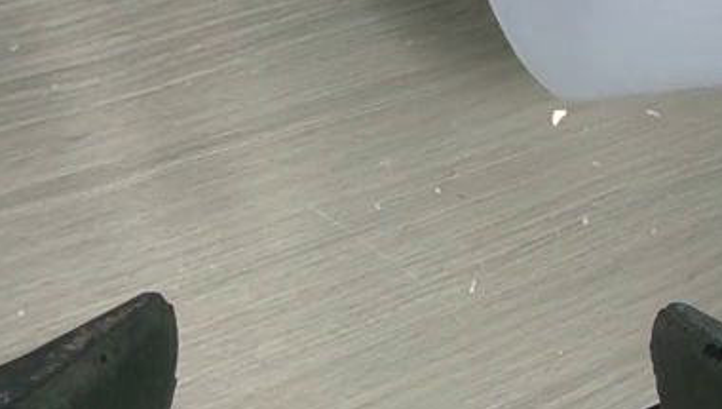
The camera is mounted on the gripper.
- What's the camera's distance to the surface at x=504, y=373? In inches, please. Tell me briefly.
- Looking through the camera, the surface at x=504, y=373 is about 18 in away.
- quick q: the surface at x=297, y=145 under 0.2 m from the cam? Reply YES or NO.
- NO
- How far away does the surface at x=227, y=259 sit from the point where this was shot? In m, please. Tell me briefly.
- The camera sees the surface at x=227, y=259 at a depth of 0.41 m.
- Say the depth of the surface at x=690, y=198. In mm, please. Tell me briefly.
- From the lens, the surface at x=690, y=198 is about 492 mm away.
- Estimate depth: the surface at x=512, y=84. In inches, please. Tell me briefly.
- Relative to the camera, the surface at x=512, y=84 sits at a depth of 18 in.
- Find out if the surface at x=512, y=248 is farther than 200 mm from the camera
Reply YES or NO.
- YES
